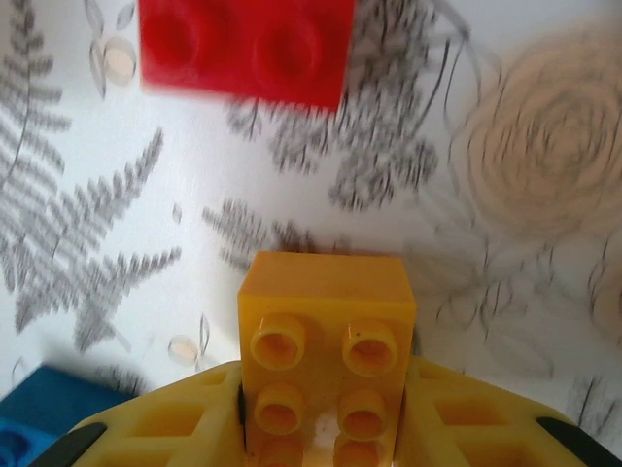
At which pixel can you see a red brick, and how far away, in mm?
(244, 50), 54 mm

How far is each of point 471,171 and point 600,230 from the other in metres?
0.030

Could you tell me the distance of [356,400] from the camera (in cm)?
7.1

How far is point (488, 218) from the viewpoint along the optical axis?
80mm

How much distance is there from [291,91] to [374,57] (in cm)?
2.4

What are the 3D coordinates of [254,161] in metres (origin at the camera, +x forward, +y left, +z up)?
(0.081, 0.013, 0.015)

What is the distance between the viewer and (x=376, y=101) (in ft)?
0.241

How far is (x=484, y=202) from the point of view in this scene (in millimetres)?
78

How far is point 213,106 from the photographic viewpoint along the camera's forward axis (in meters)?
0.078

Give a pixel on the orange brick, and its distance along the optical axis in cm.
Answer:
(326, 341), 7.0 cm

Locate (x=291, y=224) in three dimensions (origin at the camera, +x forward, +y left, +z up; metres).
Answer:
(0.086, 0.005, 0.002)

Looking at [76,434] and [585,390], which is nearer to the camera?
[76,434]

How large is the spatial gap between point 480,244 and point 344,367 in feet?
0.129

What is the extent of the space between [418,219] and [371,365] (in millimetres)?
32

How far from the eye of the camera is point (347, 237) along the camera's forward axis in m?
0.085

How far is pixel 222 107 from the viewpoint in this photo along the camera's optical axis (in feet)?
0.255

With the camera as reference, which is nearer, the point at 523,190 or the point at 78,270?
the point at 523,190

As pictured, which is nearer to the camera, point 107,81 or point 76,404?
point 107,81

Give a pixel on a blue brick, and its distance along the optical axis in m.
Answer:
[39, 410], 0.103 m

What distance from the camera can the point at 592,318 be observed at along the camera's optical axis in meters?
0.085
